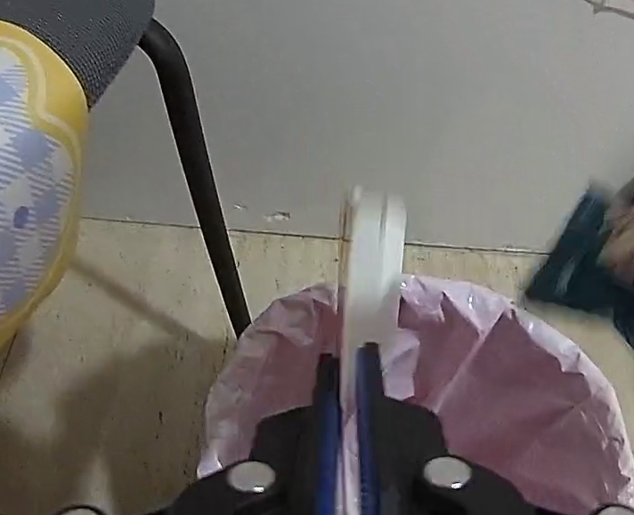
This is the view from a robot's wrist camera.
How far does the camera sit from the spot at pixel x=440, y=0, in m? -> 0.513 m
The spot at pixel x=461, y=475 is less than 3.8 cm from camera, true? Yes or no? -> No
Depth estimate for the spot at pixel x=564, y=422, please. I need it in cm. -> 35.4 cm
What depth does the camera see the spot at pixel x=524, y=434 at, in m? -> 0.392 m
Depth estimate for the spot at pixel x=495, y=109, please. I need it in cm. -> 60.8 cm
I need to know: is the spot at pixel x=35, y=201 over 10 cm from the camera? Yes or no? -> Yes
